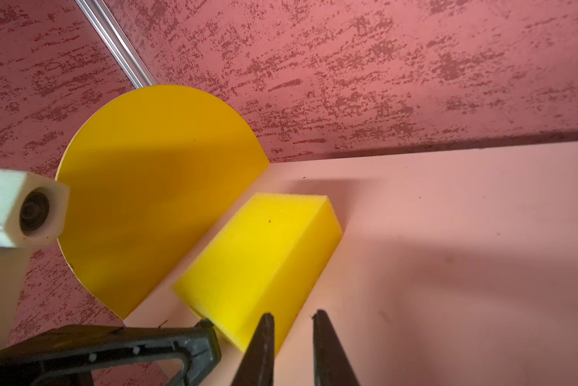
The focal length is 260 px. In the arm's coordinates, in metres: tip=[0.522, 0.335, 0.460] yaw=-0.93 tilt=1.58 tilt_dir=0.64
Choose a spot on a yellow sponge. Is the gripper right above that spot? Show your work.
Yellow sponge: at (254, 271)
Where the gripper would land: (322, 378)
Offset right in the image ~ -0.021 m
Offset up in the image ~ 0.038 m
Image right, in the arm's axes = (cos(yaw), sin(yaw)) = (cos(-0.93), sin(-0.93)) = (0.598, -0.802)
Image up, in the arm's axes = (-sin(yaw), cos(yaw)) = (0.802, 0.598)
Move = offset right * image right + offset up * image up = -0.021 * (0.598, -0.802) + 0.038 * (0.802, 0.598) = (0.018, 0.040) m
Goal = tip + move = (0.522, 0.335) + (0.018, 0.040) = (0.540, 0.375) m
Length of the move = sqrt(0.018**2 + 0.040**2) = 0.044 m
Lined up (within 0.02 m)? 0.044 >= 0.02, so no
